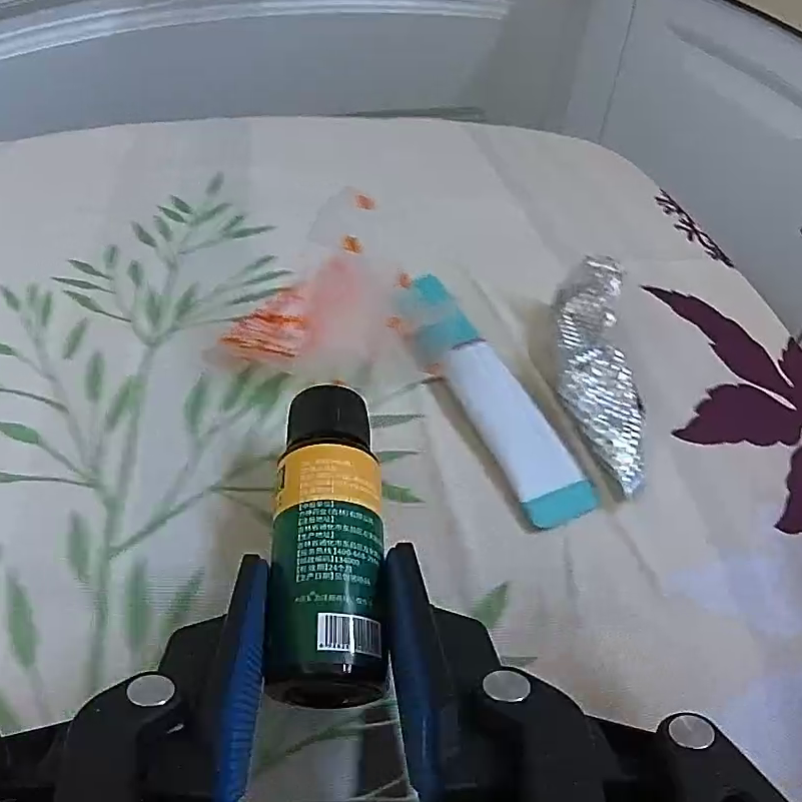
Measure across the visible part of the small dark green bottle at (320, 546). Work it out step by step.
Actual span ≈ 2.1 cm
Edges: (271, 546), (382, 546)
Span in the image = 382 - 271 = 111 px
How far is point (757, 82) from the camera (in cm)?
40.5
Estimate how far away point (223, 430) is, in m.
0.163
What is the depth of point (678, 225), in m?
0.263
